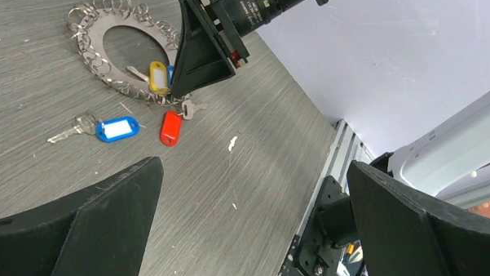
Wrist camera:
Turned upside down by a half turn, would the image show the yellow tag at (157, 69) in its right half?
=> yes
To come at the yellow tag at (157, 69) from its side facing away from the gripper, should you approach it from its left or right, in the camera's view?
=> left
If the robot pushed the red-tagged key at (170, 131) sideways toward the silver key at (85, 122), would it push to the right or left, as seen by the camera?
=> left
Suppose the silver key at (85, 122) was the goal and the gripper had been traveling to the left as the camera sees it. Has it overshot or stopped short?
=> stopped short
